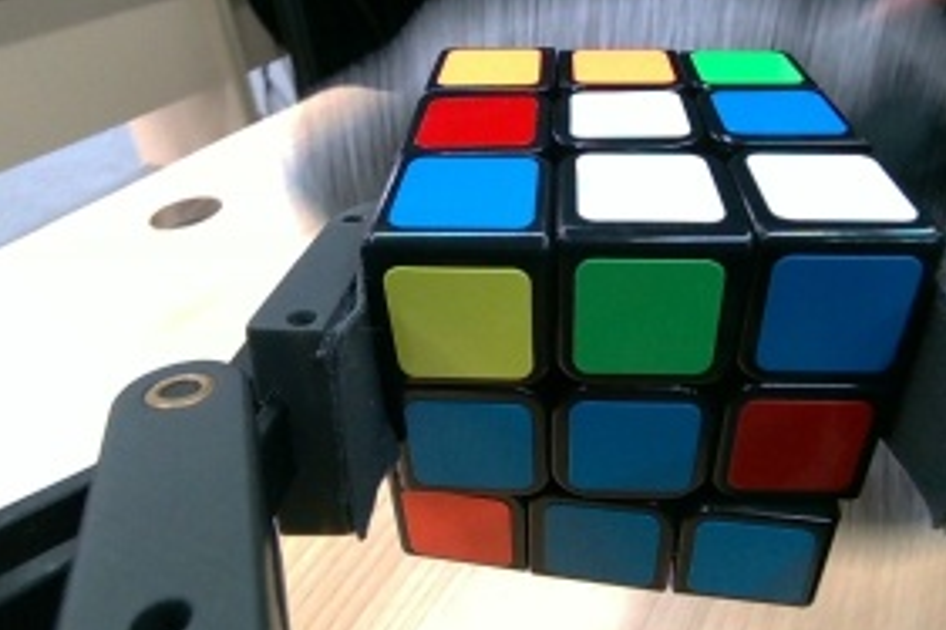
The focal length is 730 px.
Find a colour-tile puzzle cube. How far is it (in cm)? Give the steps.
Position in the image: (651, 254)
Edges: (367, 281), (913, 343)
Span in the image = √((913 − 367)² + (343 − 281)²) = 550 px
Actual span ≈ 6.0 cm
Distance from the camera = focal length × actual span / span in the image = 730 × 6.0 / 550 = 8.0 cm
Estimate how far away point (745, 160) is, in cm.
8.6
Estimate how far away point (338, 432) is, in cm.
7.4
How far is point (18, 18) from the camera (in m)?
1.435
